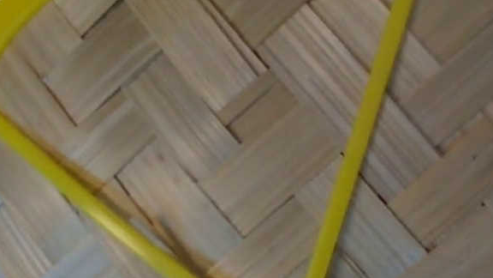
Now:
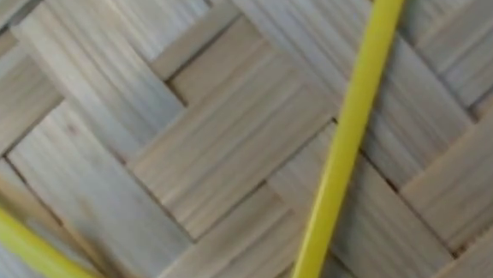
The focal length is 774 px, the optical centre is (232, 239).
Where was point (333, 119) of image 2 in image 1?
moved
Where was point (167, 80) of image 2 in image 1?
moved
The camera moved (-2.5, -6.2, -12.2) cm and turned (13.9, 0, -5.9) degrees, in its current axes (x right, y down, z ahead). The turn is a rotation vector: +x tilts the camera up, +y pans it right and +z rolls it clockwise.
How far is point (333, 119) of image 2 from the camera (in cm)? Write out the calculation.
In image 1: it moved, so can't triangulate
Depth ≈ 11.3 cm
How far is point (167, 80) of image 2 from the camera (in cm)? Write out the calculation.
In image 1: it moved, so can't triangulate
Depth ≈ 11.6 cm
